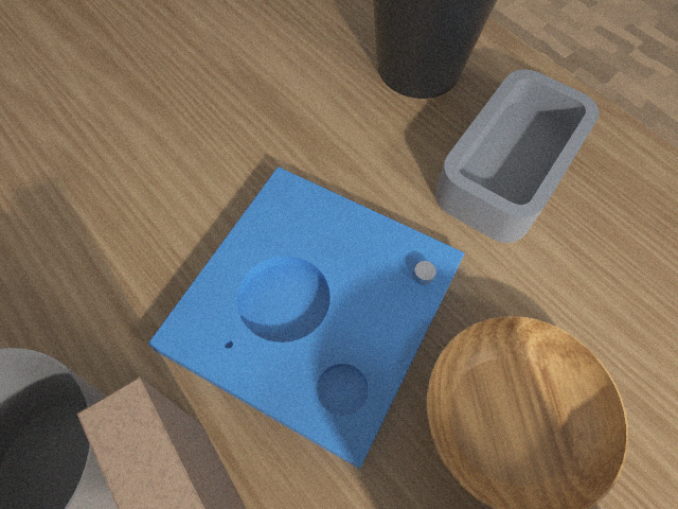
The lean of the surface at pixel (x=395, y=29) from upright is 8 degrees.
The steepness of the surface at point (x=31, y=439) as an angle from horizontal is 0 degrees.
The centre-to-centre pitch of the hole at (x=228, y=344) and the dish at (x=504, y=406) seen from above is 0.160 metres.
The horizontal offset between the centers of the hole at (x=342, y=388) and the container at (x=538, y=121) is 0.196 metres.
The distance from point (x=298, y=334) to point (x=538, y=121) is 0.229 metres.
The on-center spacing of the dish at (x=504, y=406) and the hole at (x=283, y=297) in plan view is 0.142 metres.
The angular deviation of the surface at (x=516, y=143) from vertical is 90 degrees.
